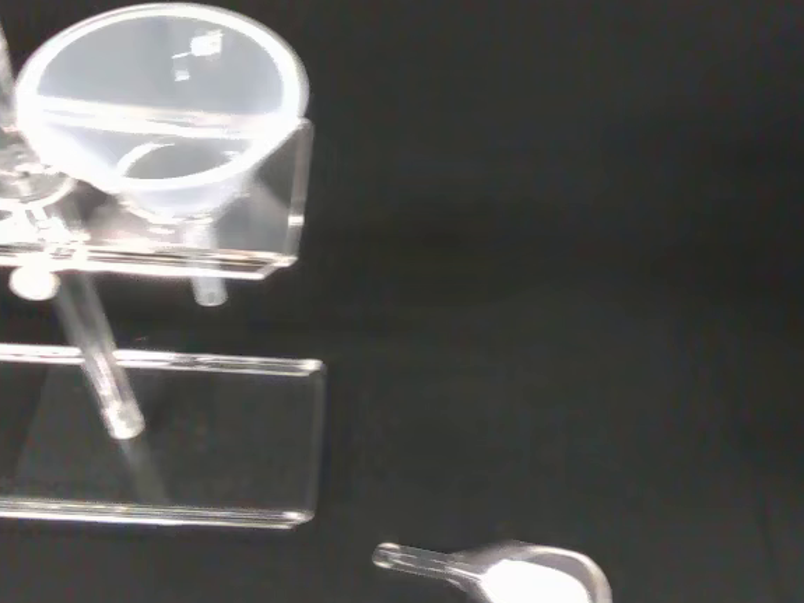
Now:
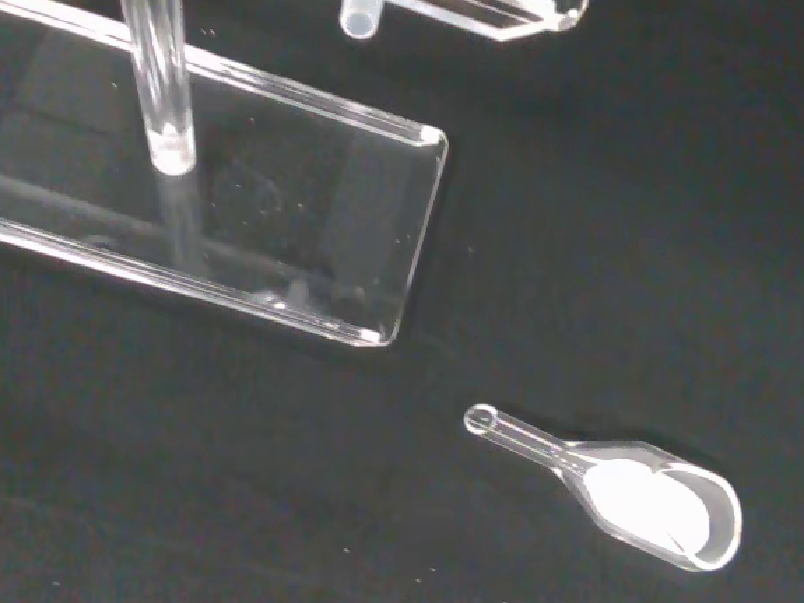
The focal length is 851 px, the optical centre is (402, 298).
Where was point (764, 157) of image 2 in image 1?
[559, 319]
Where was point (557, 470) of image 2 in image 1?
[452, 580]
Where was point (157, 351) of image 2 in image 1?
[136, 568]
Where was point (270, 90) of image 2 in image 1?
[189, 364]
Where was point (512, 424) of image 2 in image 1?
[409, 553]
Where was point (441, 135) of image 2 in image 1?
[320, 363]
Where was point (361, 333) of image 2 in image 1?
[287, 516]
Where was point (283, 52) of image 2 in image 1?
[196, 337]
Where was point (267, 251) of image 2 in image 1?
[206, 475]
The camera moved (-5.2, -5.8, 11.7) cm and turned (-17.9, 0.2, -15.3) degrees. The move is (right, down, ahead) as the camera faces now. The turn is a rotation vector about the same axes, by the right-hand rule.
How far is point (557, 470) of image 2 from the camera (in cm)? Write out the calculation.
Same point in image 1: (452, 580)
Lens distortion: small
Corrected for the turn = (452, 580) rotated by (17.9, -0.2, 15.3) degrees = (409, 310)
Disparity in y = 310 − 470 = -160 px
Pixels from centre = 310 − 298 = 12 px
Depth = (focal length × move down − pixels from centre × move ahead) ÷ disparity = (851 × (-5.8) − 12 × 11.7) ÷ (-160) = (-4935.8 − 140.4) ÷ (-160) = -5076.2 ÷ (-160) = 31.7 cm
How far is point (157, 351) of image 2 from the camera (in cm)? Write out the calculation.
Same point in image 1: (136, 568)
Lens distortion: small
Corrected for the turn = (136, 568) rotated by (17.9, -0.2, 15.3) degrees = (117, 220)
Disparity in y = 220 − 351 = -131 px
Pixels from centre = 220 − 298 = -78 px
Depth = (focal length × move down − pixels from centre × move ahead) ÷ disparity = (851 × (-5.8) − (-78) × 11.7) ÷ (-131) = (-4935.8 − (-912.6)) ÷ (-131) = -4023.2 ÷ (-131) = 30.7 cm
